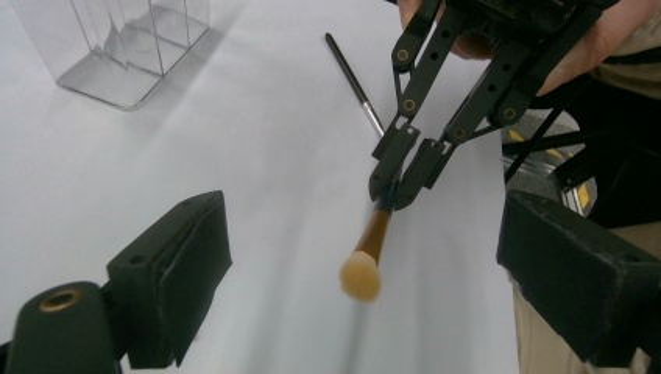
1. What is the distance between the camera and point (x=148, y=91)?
0.253 m or so.
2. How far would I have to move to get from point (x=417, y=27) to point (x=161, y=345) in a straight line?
It's about 0.148 m.
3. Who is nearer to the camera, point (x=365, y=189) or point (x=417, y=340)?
Point (x=417, y=340) is nearer the lens.
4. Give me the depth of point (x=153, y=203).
Roughly 0.210 m.
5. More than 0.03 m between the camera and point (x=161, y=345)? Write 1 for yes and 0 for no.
1
